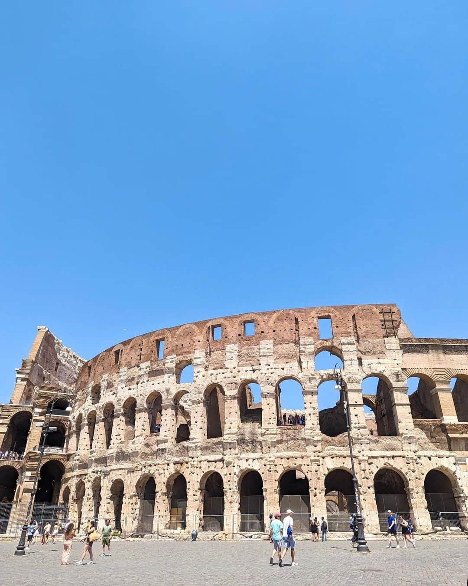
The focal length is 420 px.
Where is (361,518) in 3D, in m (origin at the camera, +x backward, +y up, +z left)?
(-14.94, -8.09, -4.58)

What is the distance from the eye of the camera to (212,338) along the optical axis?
27.8 meters

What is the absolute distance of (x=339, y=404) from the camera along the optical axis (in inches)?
1069

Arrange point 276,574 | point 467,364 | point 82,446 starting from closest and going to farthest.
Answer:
1. point 276,574
2. point 467,364
3. point 82,446

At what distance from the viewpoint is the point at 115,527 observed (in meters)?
26.1

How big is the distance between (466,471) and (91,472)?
23136mm

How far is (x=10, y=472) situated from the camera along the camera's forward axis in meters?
36.0

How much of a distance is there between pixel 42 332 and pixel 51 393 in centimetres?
848

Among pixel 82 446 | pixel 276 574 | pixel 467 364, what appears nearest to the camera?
pixel 276 574

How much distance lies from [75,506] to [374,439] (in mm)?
21131

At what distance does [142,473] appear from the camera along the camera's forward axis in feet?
84.3

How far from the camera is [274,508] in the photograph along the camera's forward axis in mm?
21969

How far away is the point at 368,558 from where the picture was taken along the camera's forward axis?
12.8 m

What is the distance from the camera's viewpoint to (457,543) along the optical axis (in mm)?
17625

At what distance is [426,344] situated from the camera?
24578 mm

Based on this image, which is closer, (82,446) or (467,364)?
(467,364)

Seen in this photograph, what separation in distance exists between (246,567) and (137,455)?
54.6 ft

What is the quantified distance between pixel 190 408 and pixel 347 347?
14224mm

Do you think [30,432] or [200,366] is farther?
[30,432]

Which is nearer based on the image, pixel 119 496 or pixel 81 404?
pixel 119 496

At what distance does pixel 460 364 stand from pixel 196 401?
51.7 ft

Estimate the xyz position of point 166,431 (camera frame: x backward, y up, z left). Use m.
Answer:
(-26.02, -8.62, 4.24)

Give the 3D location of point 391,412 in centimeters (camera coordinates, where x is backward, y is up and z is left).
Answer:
(-2453, -703, -928)
